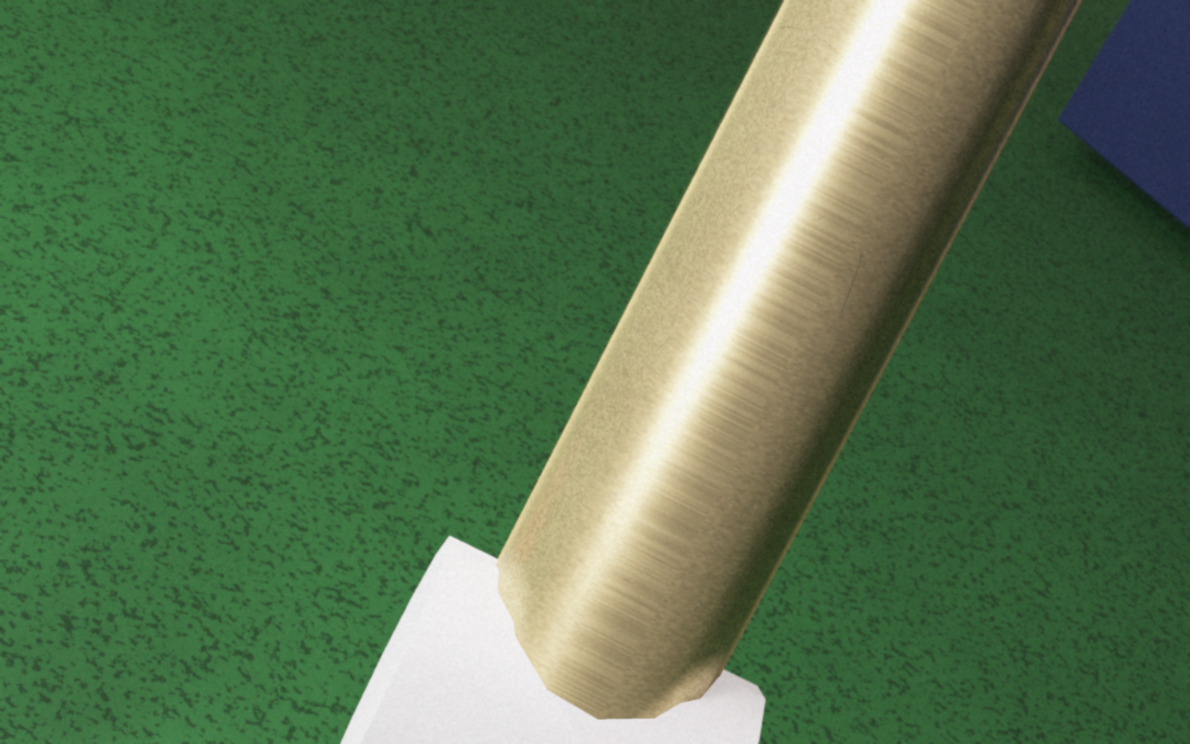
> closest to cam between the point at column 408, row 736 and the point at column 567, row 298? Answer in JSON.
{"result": "point at column 408, row 736"}
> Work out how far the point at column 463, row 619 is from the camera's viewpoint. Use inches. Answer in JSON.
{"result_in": 18.7}
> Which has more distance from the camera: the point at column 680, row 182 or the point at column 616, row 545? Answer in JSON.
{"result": "point at column 680, row 182"}
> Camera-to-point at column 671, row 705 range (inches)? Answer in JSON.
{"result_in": 18.8}
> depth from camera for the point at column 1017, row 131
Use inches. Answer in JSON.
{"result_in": 58.6}
